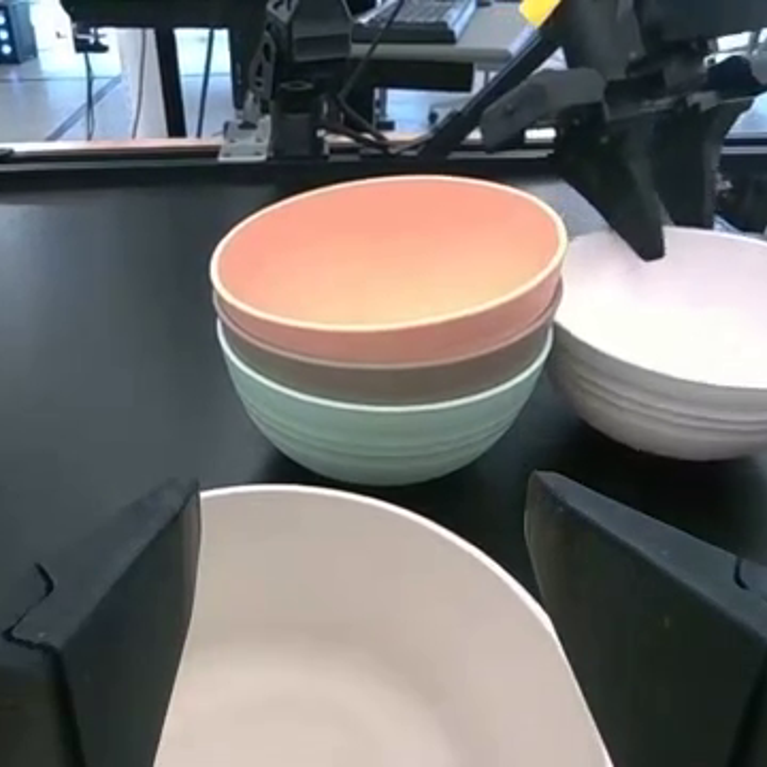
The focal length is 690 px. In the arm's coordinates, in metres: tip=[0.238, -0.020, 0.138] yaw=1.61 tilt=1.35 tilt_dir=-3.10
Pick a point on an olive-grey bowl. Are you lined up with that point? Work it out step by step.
Olive-grey bowl: pixel (446, 367)
Going straight down, the gripper lands: below the picture
Error right in the picture ~ 0.043 m
Error up in the picture ~ 0.144 m
Picture right, in the arm's axes = (cos(yaw), sin(yaw)) = (cos(1.61), sin(1.61)) = (-0.039, 0.999)
Picture up, in the arm's axes = (-sin(yaw), cos(yaw)) = (-0.999, -0.039)
Move = error right * picture right + error up * picture up = 0.043 * (-0.039, 0.999) + 0.144 * (-0.999, -0.039) = (-0.146, 0.037) m
New position = tip + move = (0.238, -0.020) + (-0.146, 0.037) = (0.092, 0.017) m
Length of the move = sqrt((-0.146)**2 + 0.037**2) = 0.151 m
Lined up (within 0.02 m)? 0.151 >= 0.02, so no
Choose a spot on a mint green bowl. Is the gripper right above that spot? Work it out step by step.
Mint green bowl: pixel (386, 435)
Going straight down, the gripper lands: below the picture
Error right in the picture ~ 0.022 m
Error up in the picture ~ 0.145 m
Picture right, in the arm's axes = (cos(yaw), sin(yaw)) = (cos(1.61), sin(1.61)) = (-0.039, 0.999)
Picture up, in the arm's axes = (-sin(yaw), cos(yaw)) = (-0.999, -0.039)
Move = error right * picture right + error up * picture up = 0.022 * (-0.039, 0.999) + 0.145 * (-0.999, -0.039) = (-0.146, 0.016) m
New position = tip + move = (0.238, -0.020) + (-0.146, 0.016) = (0.092, -0.004) m
Length of the move = sqrt((-0.146)**2 + 0.016**2) = 0.147 m
Lined up (within 0.02 m)? 0.147 >= 0.02, so no
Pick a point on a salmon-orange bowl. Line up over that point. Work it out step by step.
Salmon-orange bowl: pixel (388, 254)
Going straight down, the gripper lands: below the picture
Error right in the picture ~ 0.036 m
Error up in the picture ~ 0.281 m
Picture right, in the arm's axes = (cos(yaw), sin(yaw)) = (cos(1.61), sin(1.61)) = (-0.039, 0.999)
Picture up, in the arm's axes = (-sin(yaw), cos(yaw)) = (-0.999, -0.039)
Move = error right * picture right + error up * picture up = 0.036 * (-0.039, 0.999) + 0.281 * (-0.999, -0.039) = (-0.282, 0.025) m
New position = tip + move = (0.238, -0.020) + (-0.282, 0.025) = (-0.044, 0.005) m
Length of the move = sqrt((-0.282)**2 + 0.025**2) = 0.283 m
Lined up before the move (within 0.02 m)? 0.283 >= 0.02, so no
